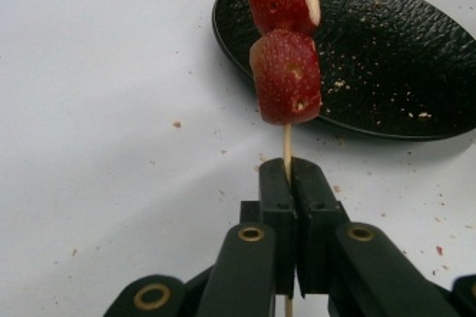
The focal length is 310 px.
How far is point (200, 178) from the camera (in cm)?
15.9
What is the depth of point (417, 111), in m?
0.196
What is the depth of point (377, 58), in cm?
23.7
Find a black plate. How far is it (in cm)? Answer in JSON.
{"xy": [410, 83], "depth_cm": 22.1}
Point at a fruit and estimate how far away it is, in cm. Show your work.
Pixel: (284, 62)
Opposite edges: (279, 28), (292, 122)
Apparent size = √((292 - 279)² + (122 - 28)²) = 95 px
True size ≈ 2.9 cm
Depth = focal length × true size / apparent size = 310 × 2.9 / 95 = 9.5 cm
